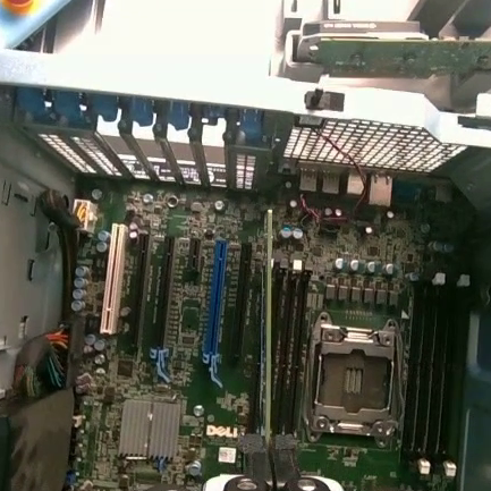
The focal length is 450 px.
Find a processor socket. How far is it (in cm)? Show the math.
Pixel: (352, 377)
Edges: (348, 433), (359, 328)
Size in the image = sqrt((359 - 348)^2 + (433 - 328)^2) = 106 px
Actual size ≈ 8.4 cm
Distance = focal length * actual size / size in the image = 450 * 8.4 / 106 = 35.7 cm
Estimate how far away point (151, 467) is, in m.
0.353
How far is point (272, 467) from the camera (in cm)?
11.5
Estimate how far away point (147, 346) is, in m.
0.359
